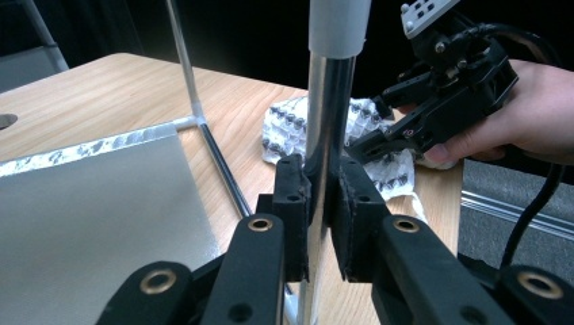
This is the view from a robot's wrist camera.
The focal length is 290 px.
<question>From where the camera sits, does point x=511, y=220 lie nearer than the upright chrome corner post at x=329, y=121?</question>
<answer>No.</answer>
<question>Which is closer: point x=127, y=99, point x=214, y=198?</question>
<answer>Point x=214, y=198.</answer>
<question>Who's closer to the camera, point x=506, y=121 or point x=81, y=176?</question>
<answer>Point x=506, y=121.</answer>
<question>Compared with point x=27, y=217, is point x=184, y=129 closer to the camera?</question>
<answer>No.</answer>
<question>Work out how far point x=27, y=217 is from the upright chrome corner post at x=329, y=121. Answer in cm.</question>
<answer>28.1 cm.</answer>
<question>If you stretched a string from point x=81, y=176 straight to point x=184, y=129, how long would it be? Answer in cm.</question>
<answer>11.1 cm.</answer>
